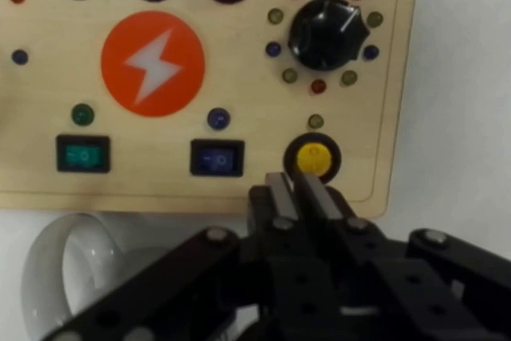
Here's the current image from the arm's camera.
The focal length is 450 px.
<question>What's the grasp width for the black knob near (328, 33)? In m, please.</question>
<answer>Best guess: 0.026 metres.</answer>
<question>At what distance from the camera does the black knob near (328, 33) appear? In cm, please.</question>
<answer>I'd say 15.5 centimetres.</answer>
